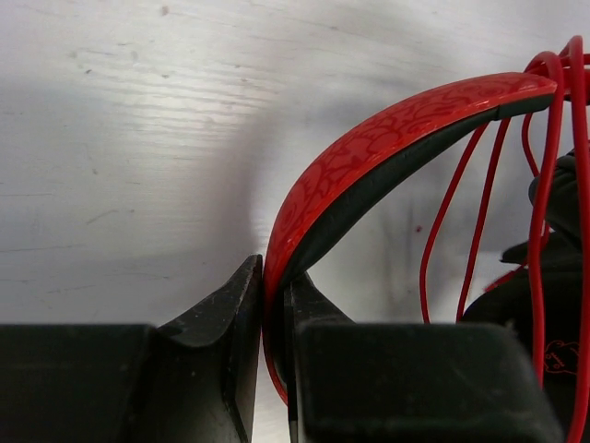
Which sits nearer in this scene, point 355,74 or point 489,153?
point 355,74

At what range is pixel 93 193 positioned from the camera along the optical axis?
12.6cm

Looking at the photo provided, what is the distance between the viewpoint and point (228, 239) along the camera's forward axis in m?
0.154

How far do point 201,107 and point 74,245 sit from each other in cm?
6.8

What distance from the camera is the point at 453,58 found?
0.192 meters

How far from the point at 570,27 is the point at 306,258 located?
26.0cm

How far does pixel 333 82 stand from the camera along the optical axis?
0.528ft

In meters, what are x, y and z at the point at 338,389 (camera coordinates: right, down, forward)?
(0.005, 0.016, 0.035)

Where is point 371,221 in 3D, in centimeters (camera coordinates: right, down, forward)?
(4.4, -0.2, 19.1)

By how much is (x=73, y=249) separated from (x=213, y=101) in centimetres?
7.4

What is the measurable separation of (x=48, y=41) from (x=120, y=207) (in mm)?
56

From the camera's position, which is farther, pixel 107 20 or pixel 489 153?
pixel 489 153

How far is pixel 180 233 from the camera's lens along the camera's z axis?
14.4cm

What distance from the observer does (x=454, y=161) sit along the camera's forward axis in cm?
21.1

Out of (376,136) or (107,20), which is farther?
(107,20)

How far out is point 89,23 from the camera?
0.375ft

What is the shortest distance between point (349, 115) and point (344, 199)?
8.3 centimetres

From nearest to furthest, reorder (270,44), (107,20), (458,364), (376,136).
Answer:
1. (458,364)
2. (376,136)
3. (107,20)
4. (270,44)

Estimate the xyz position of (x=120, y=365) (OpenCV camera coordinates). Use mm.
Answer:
(-16, 14, 35)

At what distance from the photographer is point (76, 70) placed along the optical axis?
11.5 cm

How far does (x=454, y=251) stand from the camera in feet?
0.756

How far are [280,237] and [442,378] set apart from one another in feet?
0.260

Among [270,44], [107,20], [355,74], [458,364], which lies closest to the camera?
[458,364]
